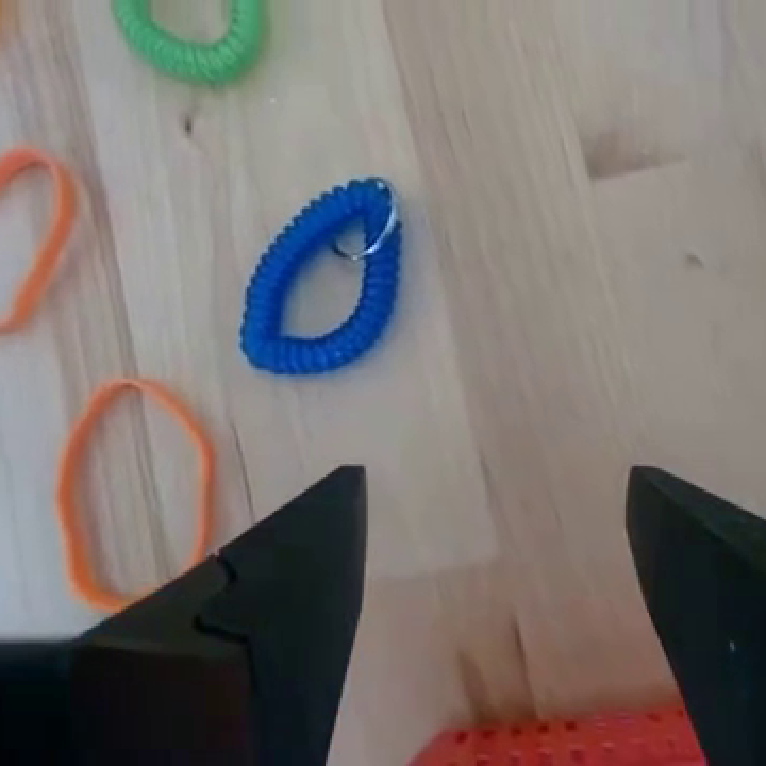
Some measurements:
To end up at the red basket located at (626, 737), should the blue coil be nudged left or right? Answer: right
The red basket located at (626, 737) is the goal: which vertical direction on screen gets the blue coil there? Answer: down
